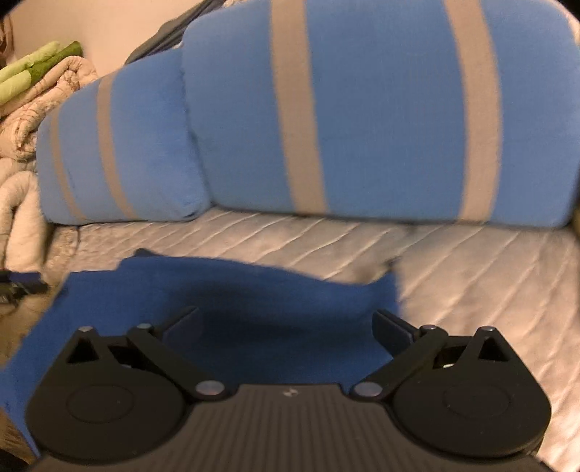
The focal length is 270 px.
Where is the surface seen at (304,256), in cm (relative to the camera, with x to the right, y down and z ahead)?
(2.1, 1.5, 35.2)

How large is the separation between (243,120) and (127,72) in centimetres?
27.5

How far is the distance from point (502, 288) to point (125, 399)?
31.7cm

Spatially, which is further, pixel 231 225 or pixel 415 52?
pixel 231 225

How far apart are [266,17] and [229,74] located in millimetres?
91

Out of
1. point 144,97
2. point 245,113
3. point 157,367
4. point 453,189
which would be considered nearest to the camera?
point 157,367

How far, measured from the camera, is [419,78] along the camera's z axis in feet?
0.705

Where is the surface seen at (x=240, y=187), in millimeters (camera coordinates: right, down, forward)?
(-69, -82, 378)

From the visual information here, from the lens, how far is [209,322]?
0.819 feet

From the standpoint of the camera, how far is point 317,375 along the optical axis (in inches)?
7.93

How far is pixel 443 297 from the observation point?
0.791 feet

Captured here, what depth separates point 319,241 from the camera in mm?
360

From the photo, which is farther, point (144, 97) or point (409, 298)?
point (144, 97)

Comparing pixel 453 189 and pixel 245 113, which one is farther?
pixel 245 113

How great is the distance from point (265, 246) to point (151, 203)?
0.234 meters

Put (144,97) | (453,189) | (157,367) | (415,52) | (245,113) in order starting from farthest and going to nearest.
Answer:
(144,97)
(245,113)
(453,189)
(415,52)
(157,367)

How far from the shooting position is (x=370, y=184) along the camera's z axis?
30.3 cm

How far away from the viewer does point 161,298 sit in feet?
0.912

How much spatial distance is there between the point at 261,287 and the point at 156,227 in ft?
1.073

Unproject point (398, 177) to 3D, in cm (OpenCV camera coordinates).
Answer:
(12.8, -7.8, 28.4)

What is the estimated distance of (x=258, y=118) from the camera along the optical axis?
1.000ft

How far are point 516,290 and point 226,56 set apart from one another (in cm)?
44.4

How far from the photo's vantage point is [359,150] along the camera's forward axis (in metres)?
0.283
